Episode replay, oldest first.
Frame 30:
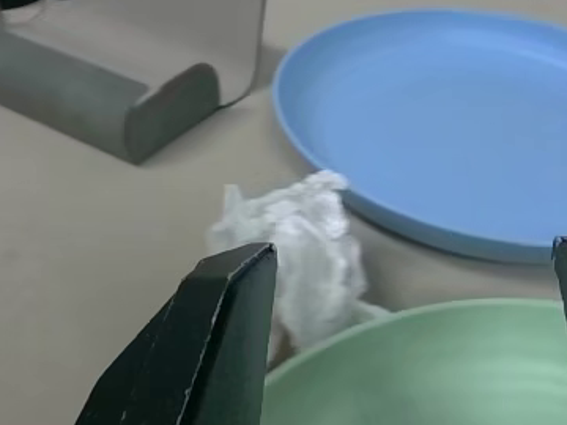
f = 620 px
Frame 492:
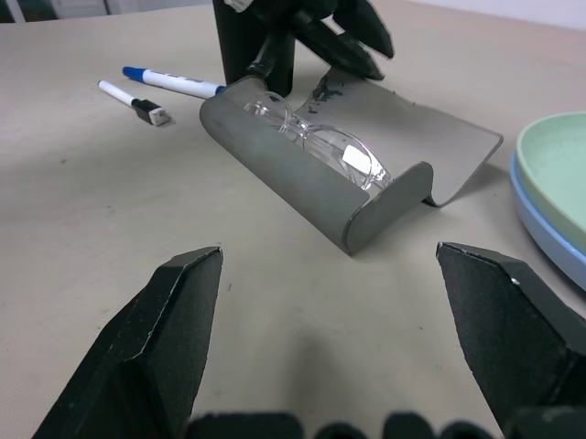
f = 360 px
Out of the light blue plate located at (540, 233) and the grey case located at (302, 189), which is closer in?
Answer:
The light blue plate
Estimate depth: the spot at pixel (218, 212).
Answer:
19.6 cm
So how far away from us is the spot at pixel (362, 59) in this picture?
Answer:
25.3 cm
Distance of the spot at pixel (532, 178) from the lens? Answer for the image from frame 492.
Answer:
14.9 cm
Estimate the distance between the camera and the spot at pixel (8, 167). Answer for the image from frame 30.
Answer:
25.5 cm
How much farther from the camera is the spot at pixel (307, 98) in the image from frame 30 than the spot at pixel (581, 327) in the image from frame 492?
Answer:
21.5 cm
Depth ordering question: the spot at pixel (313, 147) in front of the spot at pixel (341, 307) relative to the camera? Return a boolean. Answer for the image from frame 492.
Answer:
False
